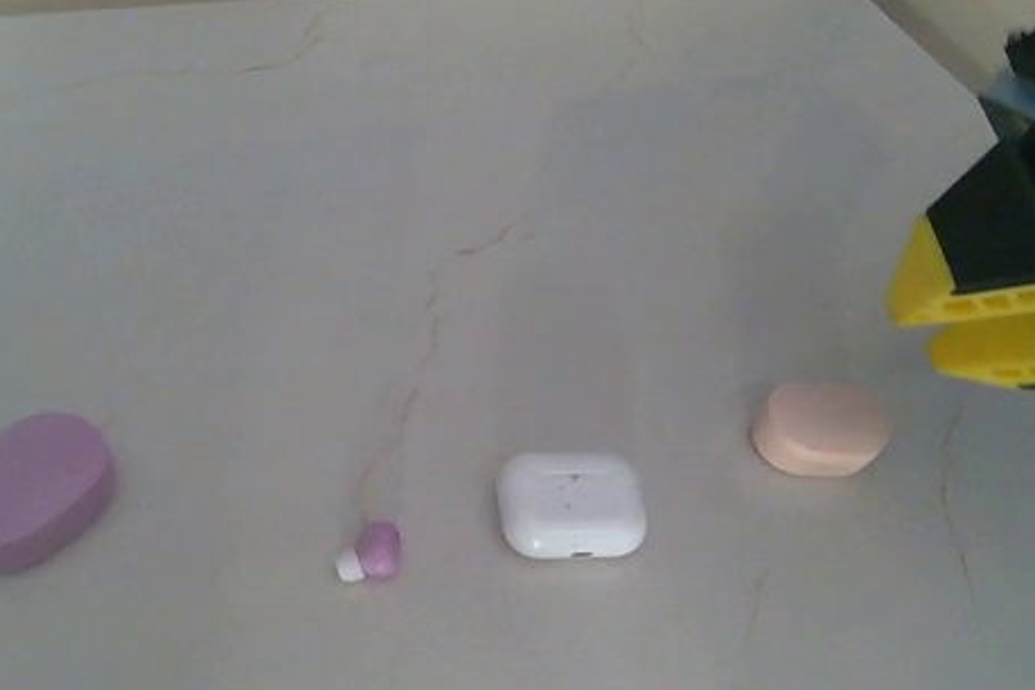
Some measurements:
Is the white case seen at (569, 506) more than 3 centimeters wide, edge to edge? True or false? True.
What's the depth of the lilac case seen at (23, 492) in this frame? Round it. 12 inches.
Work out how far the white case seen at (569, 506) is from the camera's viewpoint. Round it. 14 inches.
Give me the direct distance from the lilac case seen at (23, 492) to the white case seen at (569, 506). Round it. 8 inches.
